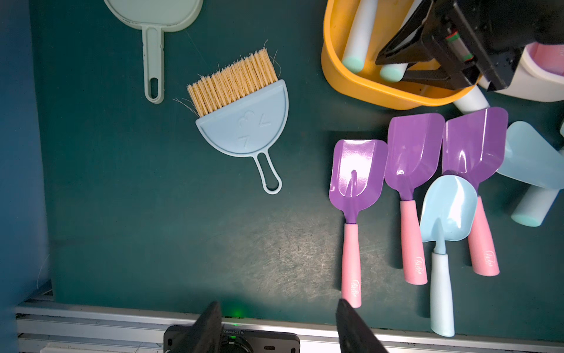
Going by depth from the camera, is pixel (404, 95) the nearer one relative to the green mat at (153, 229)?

yes

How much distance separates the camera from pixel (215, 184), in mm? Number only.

267

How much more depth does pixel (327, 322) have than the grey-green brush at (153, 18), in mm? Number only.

64

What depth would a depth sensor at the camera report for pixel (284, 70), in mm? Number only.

248

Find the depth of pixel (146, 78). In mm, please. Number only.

242

